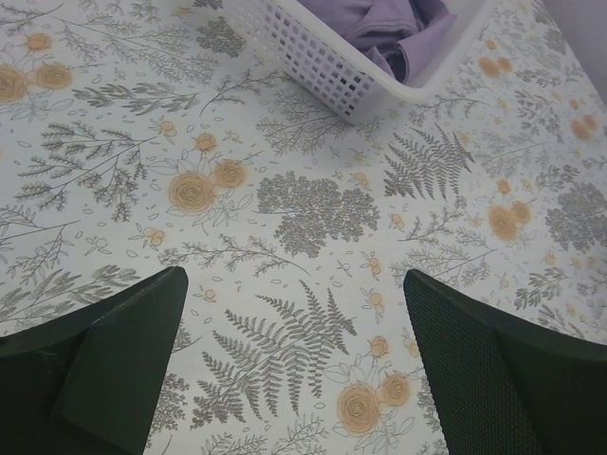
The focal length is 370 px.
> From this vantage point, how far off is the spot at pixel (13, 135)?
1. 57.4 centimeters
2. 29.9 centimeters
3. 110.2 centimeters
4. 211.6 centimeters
2
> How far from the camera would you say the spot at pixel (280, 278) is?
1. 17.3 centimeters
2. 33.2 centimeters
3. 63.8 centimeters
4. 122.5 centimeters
2
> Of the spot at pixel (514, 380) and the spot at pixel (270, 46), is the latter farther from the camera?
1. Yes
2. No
1
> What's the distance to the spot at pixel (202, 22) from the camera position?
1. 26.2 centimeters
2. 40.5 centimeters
2
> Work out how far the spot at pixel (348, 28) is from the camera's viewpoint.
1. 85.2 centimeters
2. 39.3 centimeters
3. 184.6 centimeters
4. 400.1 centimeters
2
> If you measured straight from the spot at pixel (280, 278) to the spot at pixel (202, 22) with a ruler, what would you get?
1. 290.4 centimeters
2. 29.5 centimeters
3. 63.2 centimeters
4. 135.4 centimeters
2
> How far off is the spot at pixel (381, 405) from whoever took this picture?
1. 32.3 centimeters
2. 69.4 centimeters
1
